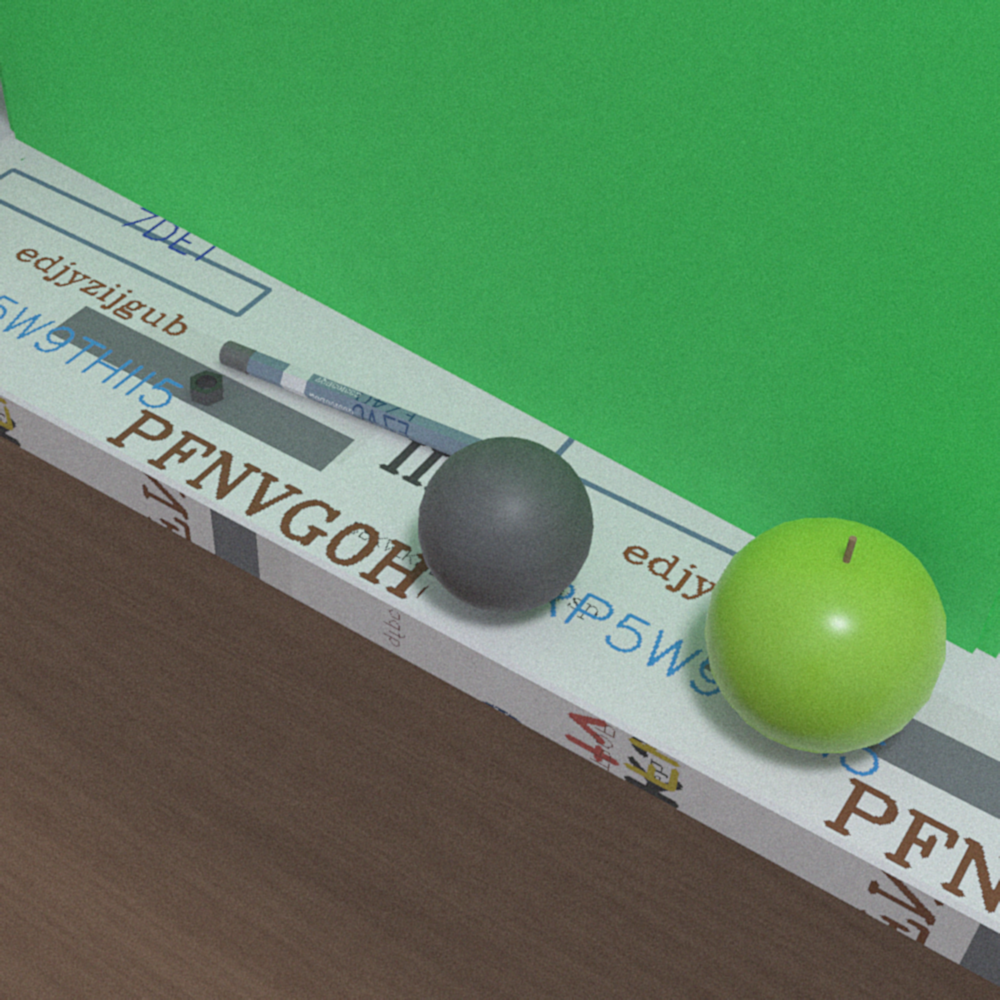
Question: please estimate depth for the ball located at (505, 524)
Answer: 20.8 inches

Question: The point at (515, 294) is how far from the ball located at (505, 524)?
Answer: 4.7 inches

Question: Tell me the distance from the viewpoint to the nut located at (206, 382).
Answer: 25.4 inches

